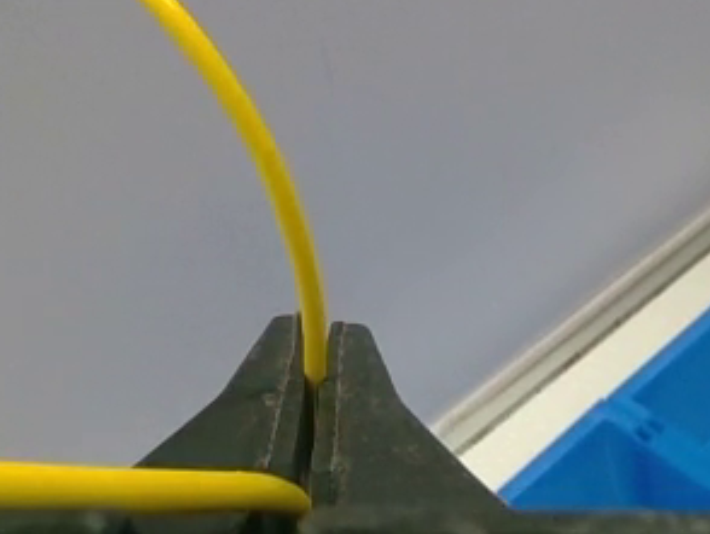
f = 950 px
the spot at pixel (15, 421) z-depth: 0.54 m
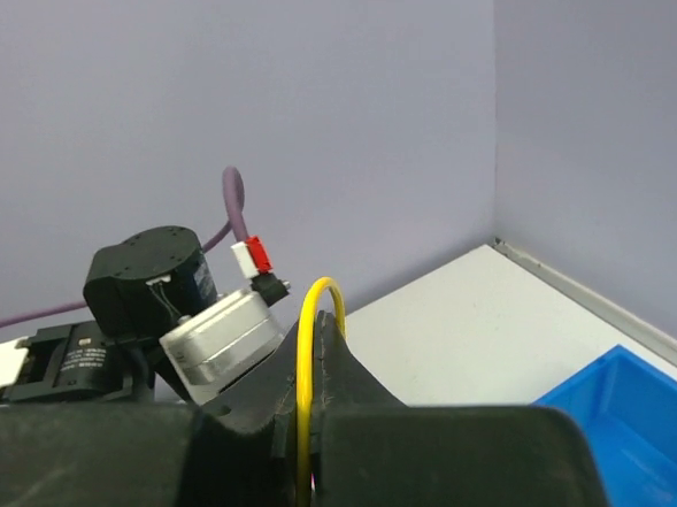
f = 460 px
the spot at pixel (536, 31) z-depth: 0.65 m
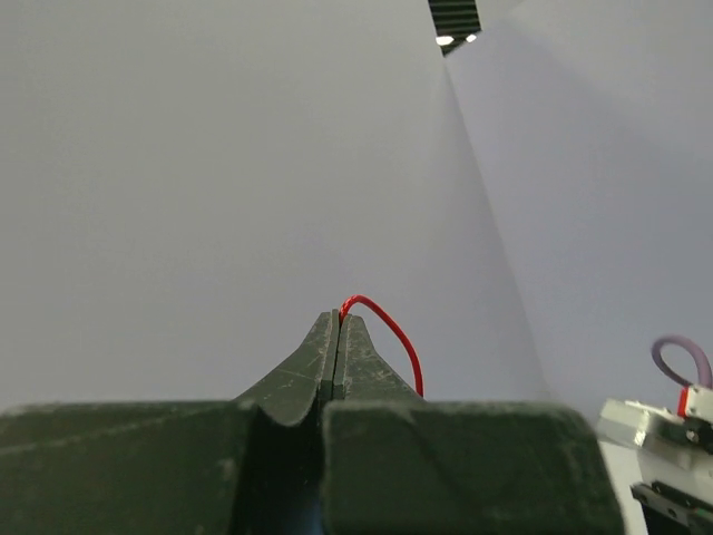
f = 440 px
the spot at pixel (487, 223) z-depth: 1.05 m
